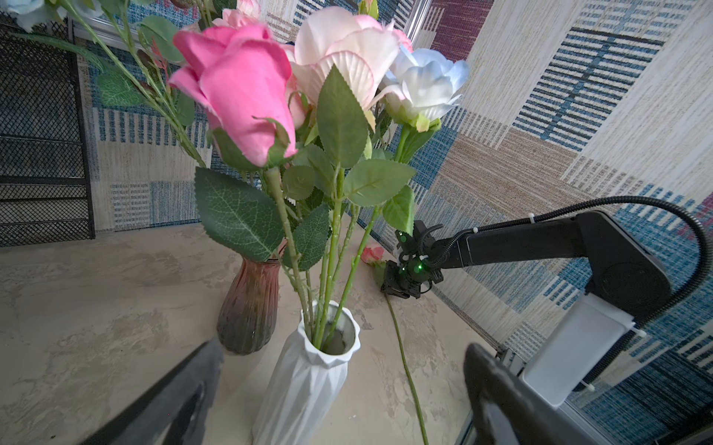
Question: In pixel coordinates where y counts downward from the top row, which of the rose at (236, 71) or the pink vase at (248, 311) has the smaller y value?
1) the pink vase
2) the rose
Answer: 2

Question: If a cord tied at the lens exactly reached the rose at (236, 71), would it be too short for the pink vase at (248, 311)?
1) no
2) yes
Answer: 2

